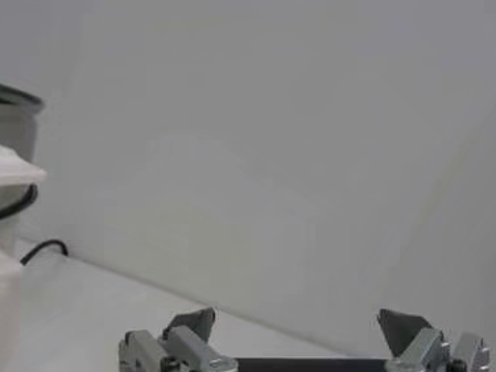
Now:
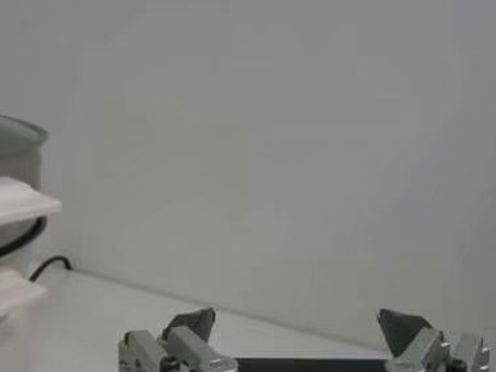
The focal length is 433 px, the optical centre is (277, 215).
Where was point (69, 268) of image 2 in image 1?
[65, 253]
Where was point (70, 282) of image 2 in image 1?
[64, 268]
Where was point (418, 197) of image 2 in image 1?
[433, 207]
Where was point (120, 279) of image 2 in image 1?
[116, 268]
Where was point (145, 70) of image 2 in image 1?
[160, 55]
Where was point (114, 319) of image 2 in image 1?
[104, 309]
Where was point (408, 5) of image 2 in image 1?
[437, 5]
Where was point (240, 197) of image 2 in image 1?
[247, 193]
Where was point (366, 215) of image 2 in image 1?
[376, 222]
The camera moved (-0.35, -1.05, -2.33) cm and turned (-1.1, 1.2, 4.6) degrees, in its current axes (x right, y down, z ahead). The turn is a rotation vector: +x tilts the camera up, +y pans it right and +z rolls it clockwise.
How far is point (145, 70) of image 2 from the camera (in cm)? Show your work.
In image 1: (160, 55)
Lens distortion: small
With the camera's turn undone = (160, 55) rotated by (1.1, -1.2, -4.6) degrees = (136, 55)
Parallax in y = 55 - 70 = -15 px
Pixels from centre = 55 - 215 = -160 px
Depth = (focal length * move down - pixels from centre * move ahead) / parallax = (433 * (-1.05) - (-160) * (-2.33)) / (-15) = (-454.65 - 372.8) / (-15) = -827.45 / (-15) = 55.2 cm
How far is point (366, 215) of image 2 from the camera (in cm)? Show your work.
In image 1: (376, 222)
Lens distortion: small
With the camera's turn undone = (376, 222) rotated by (1.1, -1.2, -4.6) degrees = (366, 206)
Parallax in y = 206 - 215 = -9 px, too small to triangulate
Depth ~ 50.7 cm
